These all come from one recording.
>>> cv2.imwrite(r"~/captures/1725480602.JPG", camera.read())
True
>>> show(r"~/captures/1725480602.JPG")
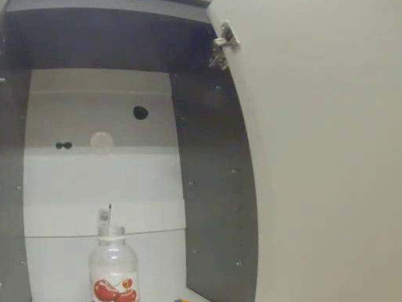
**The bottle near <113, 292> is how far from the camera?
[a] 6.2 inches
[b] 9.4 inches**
b

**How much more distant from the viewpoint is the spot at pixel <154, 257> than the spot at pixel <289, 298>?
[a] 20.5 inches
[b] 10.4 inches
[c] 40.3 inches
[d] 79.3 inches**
b

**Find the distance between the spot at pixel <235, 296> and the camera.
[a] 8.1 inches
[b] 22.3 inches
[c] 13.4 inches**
c

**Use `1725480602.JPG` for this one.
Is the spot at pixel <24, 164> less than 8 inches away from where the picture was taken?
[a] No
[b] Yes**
a

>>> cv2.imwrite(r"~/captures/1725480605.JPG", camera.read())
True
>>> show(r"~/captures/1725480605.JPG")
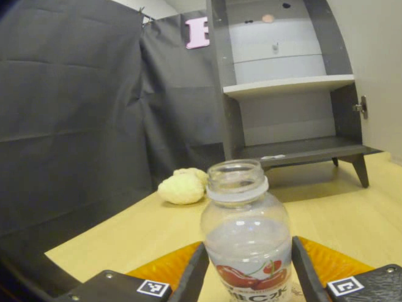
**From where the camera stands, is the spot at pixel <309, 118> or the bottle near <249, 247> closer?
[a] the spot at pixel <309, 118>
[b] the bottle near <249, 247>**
b

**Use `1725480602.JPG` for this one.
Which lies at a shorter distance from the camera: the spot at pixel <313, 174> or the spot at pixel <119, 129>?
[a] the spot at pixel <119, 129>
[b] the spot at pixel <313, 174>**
b

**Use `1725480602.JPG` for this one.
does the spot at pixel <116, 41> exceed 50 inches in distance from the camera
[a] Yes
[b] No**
b

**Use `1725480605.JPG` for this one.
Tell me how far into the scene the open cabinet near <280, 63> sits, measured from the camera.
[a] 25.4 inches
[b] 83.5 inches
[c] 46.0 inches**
a

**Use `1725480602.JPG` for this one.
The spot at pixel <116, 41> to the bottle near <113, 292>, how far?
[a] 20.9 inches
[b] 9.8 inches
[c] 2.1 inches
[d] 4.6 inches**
a

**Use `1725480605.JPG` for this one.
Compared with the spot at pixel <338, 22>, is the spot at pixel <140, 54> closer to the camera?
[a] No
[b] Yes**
a

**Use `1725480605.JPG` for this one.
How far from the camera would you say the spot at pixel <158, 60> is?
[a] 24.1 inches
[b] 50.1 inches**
b

